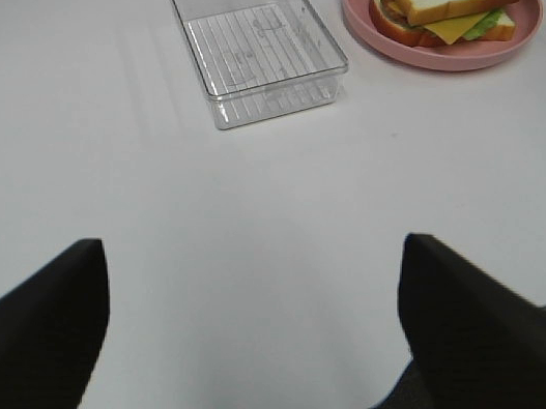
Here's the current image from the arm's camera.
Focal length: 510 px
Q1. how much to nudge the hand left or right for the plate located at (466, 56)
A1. 214 millimeters right, roughly.

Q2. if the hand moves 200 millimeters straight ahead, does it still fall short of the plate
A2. yes

